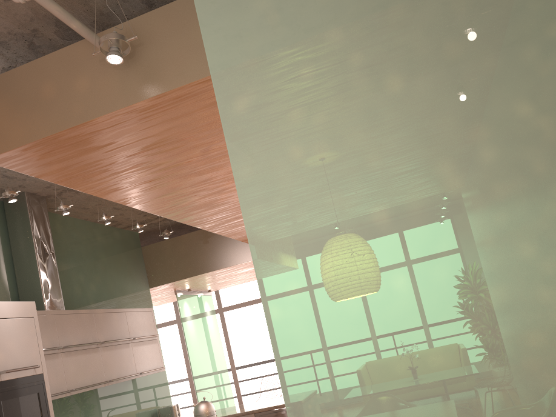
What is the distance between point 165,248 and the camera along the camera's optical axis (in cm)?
709

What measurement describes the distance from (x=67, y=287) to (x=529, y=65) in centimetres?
527

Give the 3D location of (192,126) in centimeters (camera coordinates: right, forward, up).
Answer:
(-45, 289, 43)

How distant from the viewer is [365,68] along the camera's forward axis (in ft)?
3.69

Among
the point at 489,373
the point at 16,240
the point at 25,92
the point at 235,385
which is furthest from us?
the point at 235,385

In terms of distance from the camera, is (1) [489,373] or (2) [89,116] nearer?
(1) [489,373]

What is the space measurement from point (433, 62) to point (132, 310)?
17.3 feet

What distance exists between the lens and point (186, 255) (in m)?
6.98

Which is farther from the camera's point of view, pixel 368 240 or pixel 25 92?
pixel 25 92

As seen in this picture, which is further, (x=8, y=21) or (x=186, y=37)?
(x=8, y=21)

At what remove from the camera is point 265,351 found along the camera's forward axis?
1096 centimetres

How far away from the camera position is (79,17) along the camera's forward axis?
2818 mm

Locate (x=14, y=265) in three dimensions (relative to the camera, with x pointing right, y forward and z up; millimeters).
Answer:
(-2374, 4800, -511)

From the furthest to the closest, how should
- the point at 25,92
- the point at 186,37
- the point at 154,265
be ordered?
the point at 154,265, the point at 25,92, the point at 186,37

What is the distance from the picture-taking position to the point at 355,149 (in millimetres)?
1103

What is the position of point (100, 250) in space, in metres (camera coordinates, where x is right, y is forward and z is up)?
(-2.07, 6.25, -0.49)

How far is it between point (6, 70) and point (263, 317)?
8.65m

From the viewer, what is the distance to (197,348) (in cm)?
795

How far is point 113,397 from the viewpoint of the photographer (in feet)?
18.4

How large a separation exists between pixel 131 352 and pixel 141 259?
1.81 m

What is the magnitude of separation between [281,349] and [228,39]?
684 millimetres

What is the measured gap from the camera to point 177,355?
37.7 feet

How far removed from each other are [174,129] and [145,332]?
3628 mm
